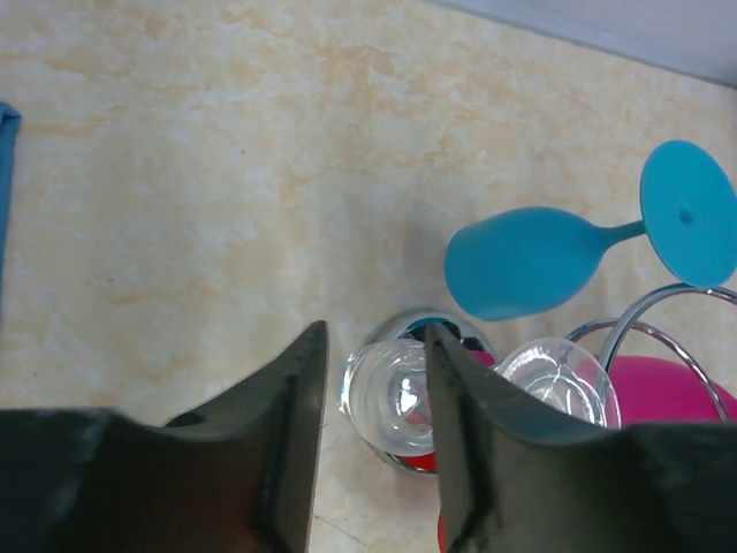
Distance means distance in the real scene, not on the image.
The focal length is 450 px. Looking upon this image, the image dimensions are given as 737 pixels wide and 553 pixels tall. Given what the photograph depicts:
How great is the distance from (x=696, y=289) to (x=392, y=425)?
16.7 centimetres

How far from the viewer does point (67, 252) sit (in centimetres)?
31.5

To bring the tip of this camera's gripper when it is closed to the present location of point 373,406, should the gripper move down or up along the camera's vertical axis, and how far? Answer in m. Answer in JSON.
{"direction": "down", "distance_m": 0.052}

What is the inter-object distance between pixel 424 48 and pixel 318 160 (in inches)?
7.04

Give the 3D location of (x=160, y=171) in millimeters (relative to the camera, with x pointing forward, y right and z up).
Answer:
(347, -166, 82)

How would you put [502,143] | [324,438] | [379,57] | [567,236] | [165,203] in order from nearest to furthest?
[567,236] < [165,203] < [324,438] < [379,57] < [502,143]

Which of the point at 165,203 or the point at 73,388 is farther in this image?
the point at 165,203

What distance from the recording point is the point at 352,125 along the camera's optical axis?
1.376ft

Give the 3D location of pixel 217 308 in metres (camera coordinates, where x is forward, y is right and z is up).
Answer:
(0.351, -0.123, -0.024)

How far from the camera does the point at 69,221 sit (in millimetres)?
318

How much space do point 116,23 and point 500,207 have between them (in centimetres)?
38.0

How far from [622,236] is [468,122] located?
10.42 inches

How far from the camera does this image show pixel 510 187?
1.597 feet

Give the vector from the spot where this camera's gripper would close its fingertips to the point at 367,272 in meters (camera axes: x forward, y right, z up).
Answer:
(0.257, -0.007, 0.023)

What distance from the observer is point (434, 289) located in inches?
17.01

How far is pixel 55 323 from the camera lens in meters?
0.307

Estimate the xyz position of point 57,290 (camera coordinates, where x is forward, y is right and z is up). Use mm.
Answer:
(310, -221, -9)

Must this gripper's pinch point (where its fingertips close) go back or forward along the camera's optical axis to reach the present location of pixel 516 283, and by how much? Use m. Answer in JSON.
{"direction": "forward", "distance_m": 0.147}

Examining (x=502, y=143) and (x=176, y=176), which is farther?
(x=502, y=143)

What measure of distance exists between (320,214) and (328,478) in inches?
8.76

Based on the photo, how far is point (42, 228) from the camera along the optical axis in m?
0.311

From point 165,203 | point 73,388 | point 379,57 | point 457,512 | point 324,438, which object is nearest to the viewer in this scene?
point 457,512

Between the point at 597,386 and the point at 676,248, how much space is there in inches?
3.28

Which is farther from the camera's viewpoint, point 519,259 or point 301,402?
point 519,259

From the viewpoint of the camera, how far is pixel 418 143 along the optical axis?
44.6cm

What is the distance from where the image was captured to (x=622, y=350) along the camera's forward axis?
0.524m

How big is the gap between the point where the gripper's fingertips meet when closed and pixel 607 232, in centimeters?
18.4
